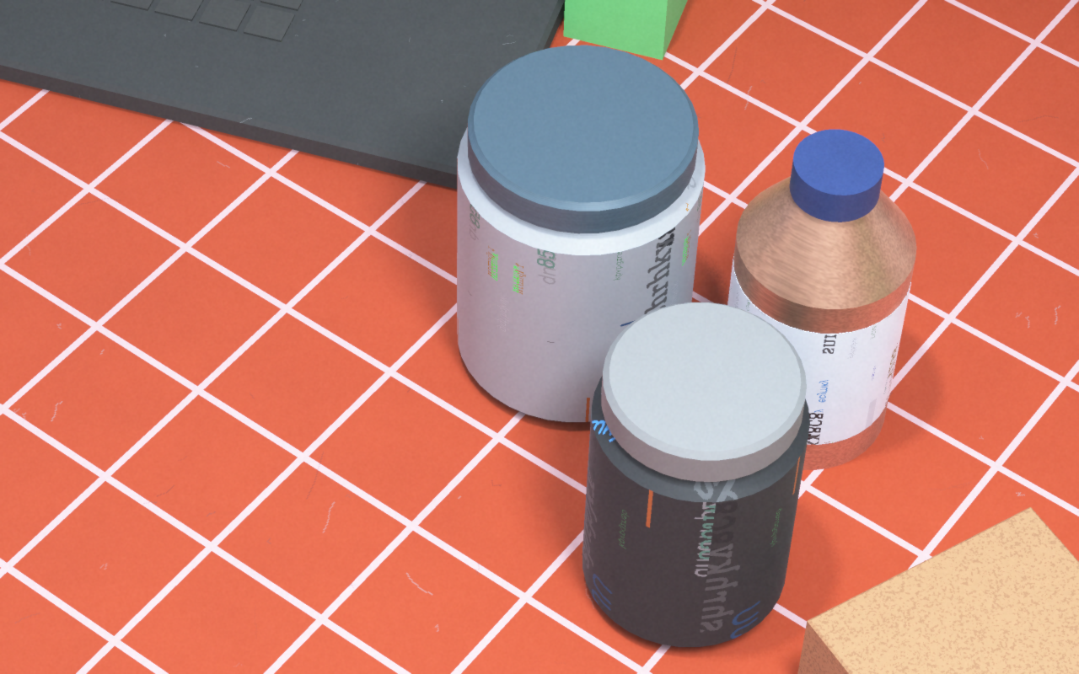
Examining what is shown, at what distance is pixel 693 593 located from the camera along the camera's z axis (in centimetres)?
91.2

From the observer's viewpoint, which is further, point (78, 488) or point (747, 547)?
point (78, 488)

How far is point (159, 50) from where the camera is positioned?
1.104 metres

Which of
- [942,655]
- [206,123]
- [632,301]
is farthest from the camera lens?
[206,123]

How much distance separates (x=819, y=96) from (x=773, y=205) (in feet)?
0.629

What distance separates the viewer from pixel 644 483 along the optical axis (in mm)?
877

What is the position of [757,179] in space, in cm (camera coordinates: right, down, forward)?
(8.5, -6.1, 108.4)

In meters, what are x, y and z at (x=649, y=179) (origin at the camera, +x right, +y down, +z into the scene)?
(0.036, -0.052, 0.923)

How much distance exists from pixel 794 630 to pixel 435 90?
0.906 feet

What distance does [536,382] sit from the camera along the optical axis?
3.224 feet

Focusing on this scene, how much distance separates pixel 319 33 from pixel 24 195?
0.136m

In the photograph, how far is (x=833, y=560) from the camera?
3.175 feet

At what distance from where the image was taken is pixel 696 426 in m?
0.867

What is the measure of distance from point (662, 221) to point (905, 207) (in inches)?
6.84

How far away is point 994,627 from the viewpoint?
89.8 cm

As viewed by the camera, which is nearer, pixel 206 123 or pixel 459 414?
pixel 459 414

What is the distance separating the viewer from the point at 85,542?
96.5cm
